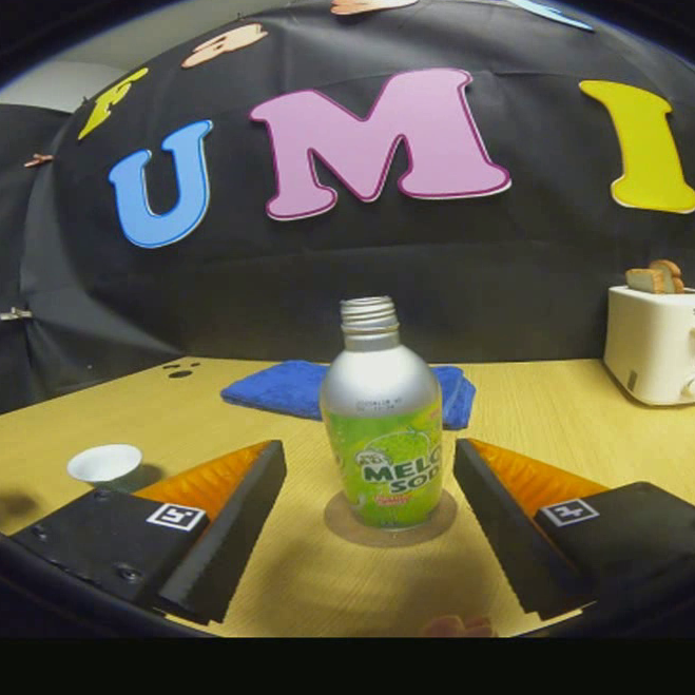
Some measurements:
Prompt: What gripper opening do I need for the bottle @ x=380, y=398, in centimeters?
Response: Around 6.8 centimeters.

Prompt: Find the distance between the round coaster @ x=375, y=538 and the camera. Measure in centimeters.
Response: Around 20.9 centimeters.

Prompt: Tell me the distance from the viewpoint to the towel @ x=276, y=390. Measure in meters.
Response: Around 0.482 meters.

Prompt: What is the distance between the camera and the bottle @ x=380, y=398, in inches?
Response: Around 7.0 inches.

